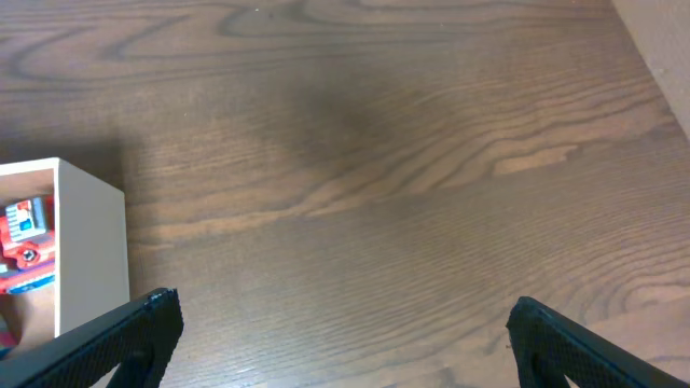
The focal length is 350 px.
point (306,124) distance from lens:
41 cm
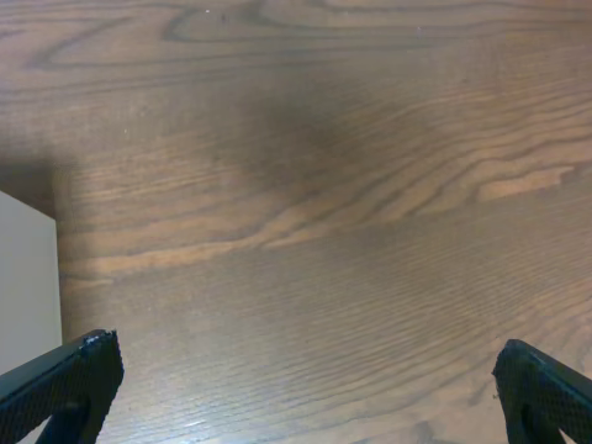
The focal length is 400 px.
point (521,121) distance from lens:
43 cm
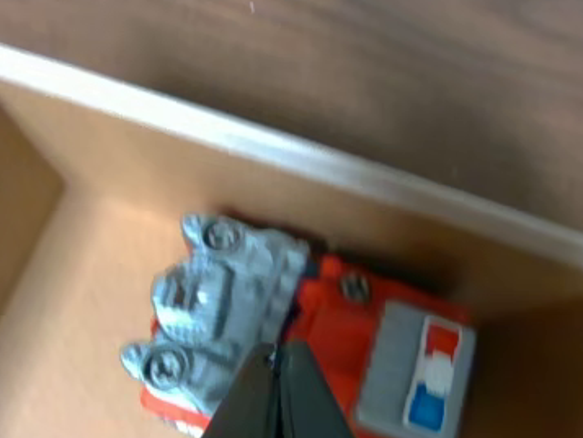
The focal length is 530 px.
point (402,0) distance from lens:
27 cm
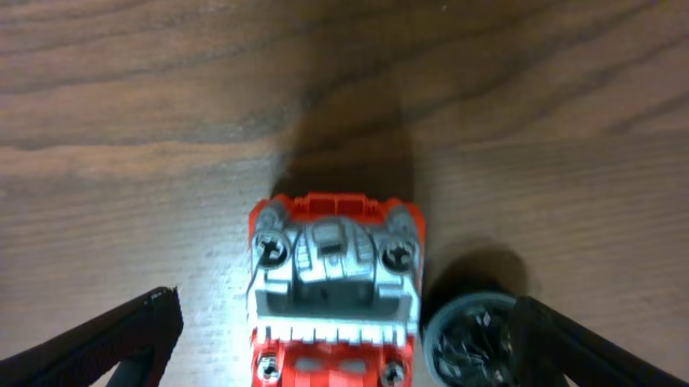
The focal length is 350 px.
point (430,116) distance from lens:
15 cm
